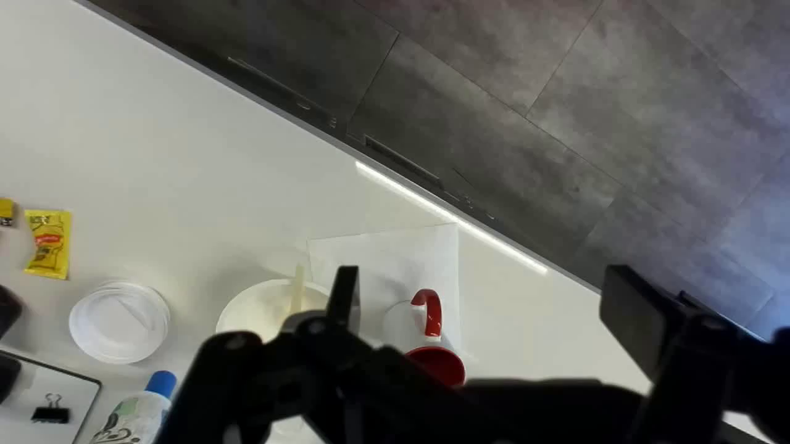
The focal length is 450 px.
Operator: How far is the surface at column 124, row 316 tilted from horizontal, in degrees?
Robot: 4 deg
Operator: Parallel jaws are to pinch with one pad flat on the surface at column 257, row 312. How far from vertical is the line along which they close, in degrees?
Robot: 29 deg
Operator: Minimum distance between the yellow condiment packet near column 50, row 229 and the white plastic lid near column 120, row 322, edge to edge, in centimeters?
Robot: 2.9 cm
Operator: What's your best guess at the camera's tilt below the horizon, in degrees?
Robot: 67 deg
